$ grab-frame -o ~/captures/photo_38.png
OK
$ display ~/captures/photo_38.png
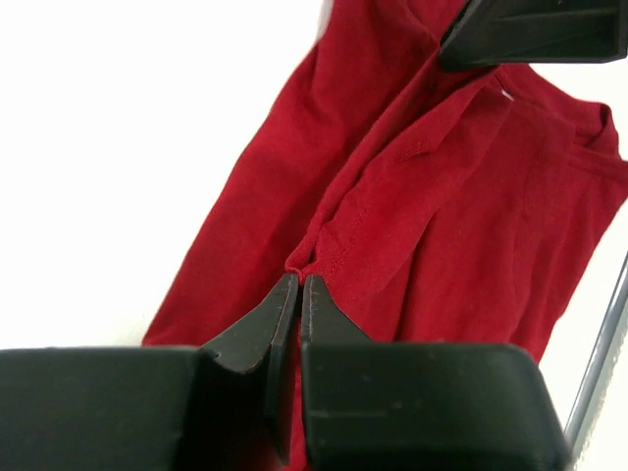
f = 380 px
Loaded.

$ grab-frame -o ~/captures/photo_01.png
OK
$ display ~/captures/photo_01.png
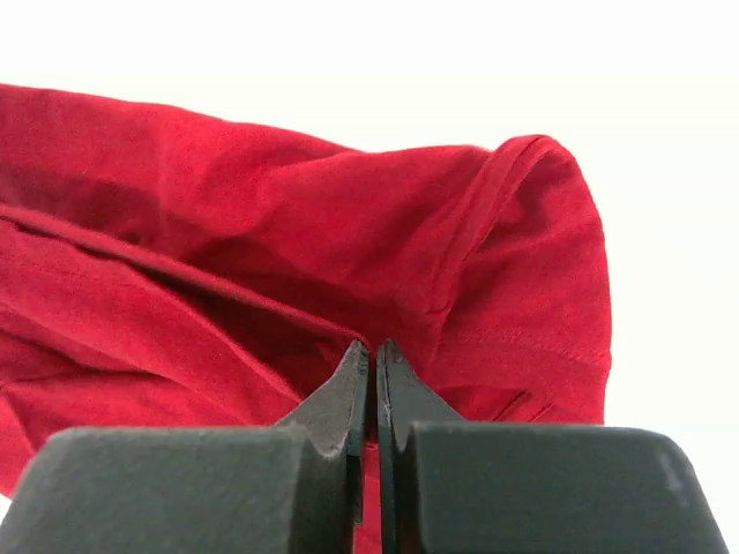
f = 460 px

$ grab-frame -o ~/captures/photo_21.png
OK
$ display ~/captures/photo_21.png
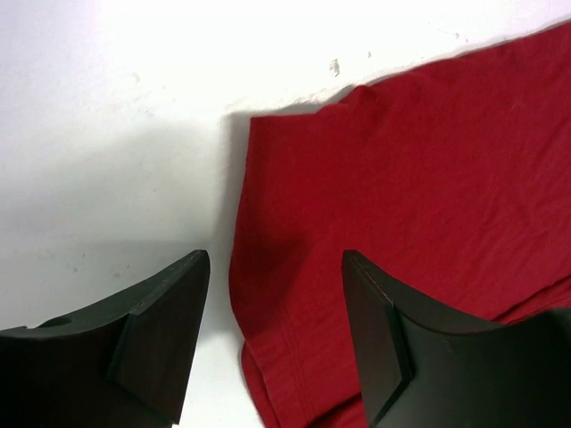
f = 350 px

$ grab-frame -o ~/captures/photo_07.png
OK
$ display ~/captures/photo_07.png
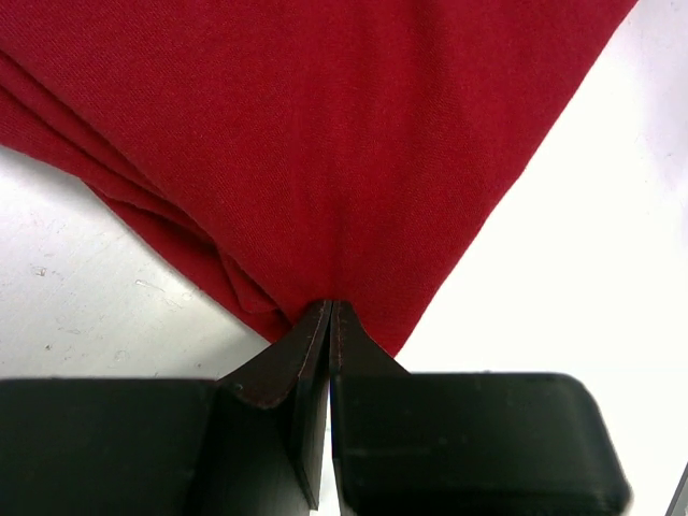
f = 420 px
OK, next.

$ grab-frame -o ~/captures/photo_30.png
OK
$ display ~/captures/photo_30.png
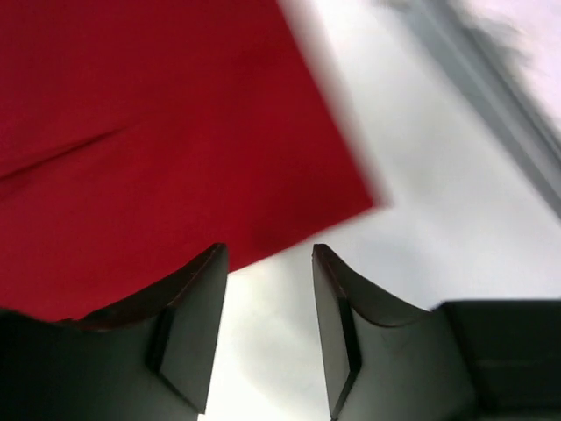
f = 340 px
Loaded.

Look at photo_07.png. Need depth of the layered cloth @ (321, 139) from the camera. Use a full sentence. Measured from the camera, the layered cloth @ (321, 139) is 12.9cm away.
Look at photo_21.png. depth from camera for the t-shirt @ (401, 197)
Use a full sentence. The t-shirt @ (401, 197) lies at roughly 18.6cm from the camera.
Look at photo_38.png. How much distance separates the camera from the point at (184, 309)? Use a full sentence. The camera sees the point at (184, 309) at a depth of 18.6cm.
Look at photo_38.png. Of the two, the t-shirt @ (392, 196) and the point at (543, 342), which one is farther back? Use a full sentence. Of the t-shirt @ (392, 196) and the point at (543, 342), the one with the larger depth is the point at (543, 342).
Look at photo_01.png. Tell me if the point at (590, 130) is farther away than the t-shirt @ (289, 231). No.
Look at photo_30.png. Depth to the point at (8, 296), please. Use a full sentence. Judging by eye, the point at (8, 296) is 21.9cm from the camera.
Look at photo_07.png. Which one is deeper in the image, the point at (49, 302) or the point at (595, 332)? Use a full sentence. In terms of distance to the camera, between the point at (595, 332) and the point at (49, 302) the larger belongs to the point at (595, 332).
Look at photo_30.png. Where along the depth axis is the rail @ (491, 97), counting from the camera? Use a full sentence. The rail @ (491, 97) lies at roughly 17.8cm from the camera.
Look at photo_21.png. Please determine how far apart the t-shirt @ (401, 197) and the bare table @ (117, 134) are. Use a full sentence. Going straight from the t-shirt @ (401, 197) to the bare table @ (117, 134) covers 13.8cm.
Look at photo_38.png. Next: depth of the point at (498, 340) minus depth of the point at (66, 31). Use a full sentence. The offset in depth of the point at (498, 340) relative to the point at (66, 31) is 6.7cm.
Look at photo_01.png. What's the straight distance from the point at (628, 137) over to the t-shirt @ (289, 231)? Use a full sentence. The estimated distance from the t-shirt @ (289, 231) to the point at (628, 137) is 12.0cm.
